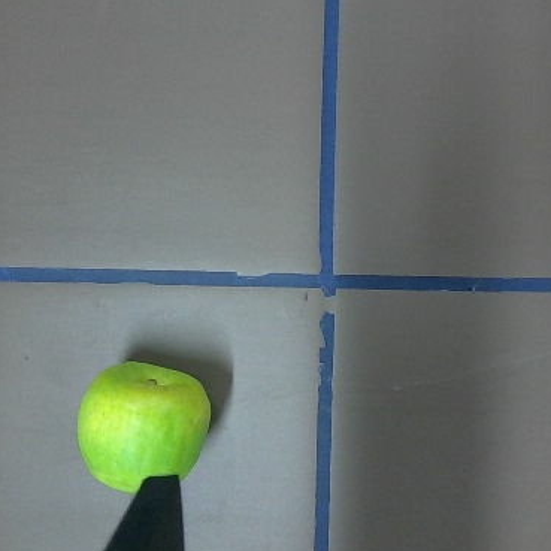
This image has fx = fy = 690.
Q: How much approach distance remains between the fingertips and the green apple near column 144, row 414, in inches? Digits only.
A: 9.8
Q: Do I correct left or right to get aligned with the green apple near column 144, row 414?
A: left
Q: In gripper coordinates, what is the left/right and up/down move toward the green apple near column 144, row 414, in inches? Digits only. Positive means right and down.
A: [-5.1, 3.0]
